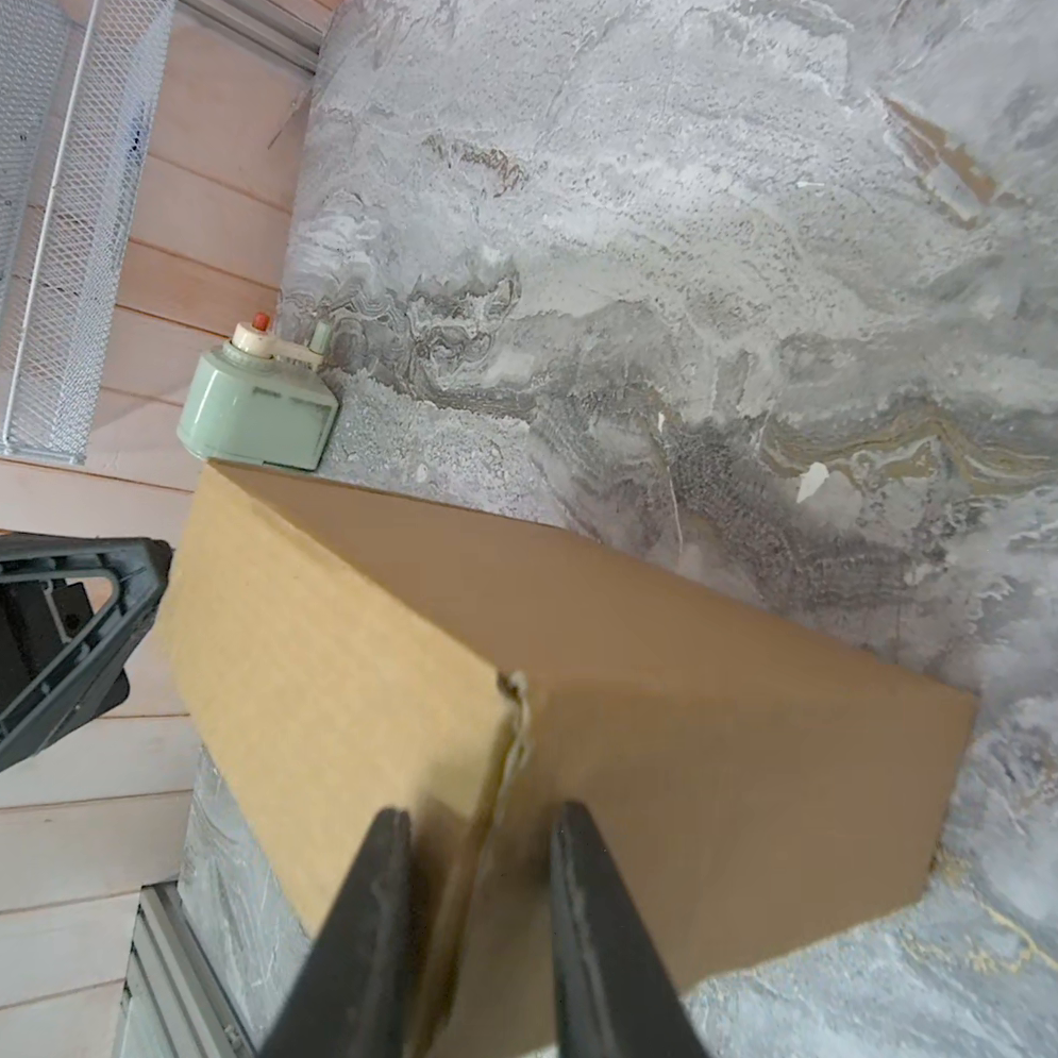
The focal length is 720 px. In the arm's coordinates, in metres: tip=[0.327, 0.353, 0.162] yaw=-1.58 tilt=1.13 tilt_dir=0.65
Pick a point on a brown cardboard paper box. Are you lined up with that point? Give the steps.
Brown cardboard paper box: pixel (447, 661)
Going straight down, the gripper lands at: (918, 775)
Offset right in the picture ≈ 0.004 m
Offset up in the picture ≈ 0.021 m
Picture right, in the arm's axes = (cos(yaw), sin(yaw)) = (cos(-1.58), sin(-1.58)) = (-0.009, -1.000)
Picture up, in the arm's axes = (-sin(yaw), cos(yaw)) = (1.000, -0.009)
Move = offset right × picture right + offset up × picture up = 0.004 × (-0.009, -1.000) + 0.021 × (1.000, -0.009) = (0.021, -0.004) m
Goal = tip + move = (0.327, 0.353) + (0.021, -0.004) = (0.348, 0.349) m
Length of the move = √(0.021² + (-0.004)²) = 0.021 m
Lined up (within 0.02 m)? 0.021 ≥ 0.02, so no
